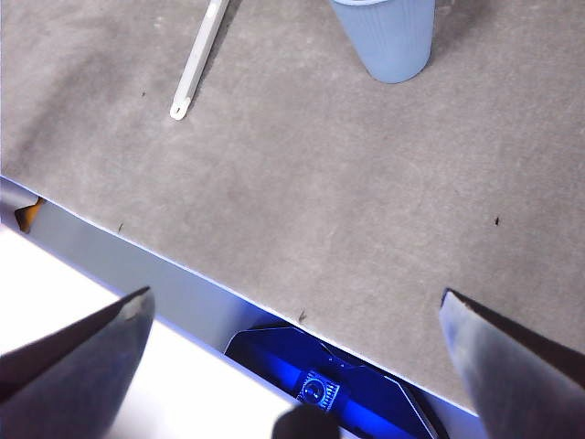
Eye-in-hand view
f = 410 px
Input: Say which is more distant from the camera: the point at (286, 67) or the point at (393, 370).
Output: point at (286, 67)
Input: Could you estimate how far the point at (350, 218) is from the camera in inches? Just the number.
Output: 13.3
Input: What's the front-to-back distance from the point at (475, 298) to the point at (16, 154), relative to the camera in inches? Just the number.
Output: 9.1
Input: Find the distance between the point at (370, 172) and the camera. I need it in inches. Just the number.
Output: 13.5
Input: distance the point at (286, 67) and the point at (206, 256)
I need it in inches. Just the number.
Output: 7.9
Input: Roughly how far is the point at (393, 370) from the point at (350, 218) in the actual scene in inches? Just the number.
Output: 4.7
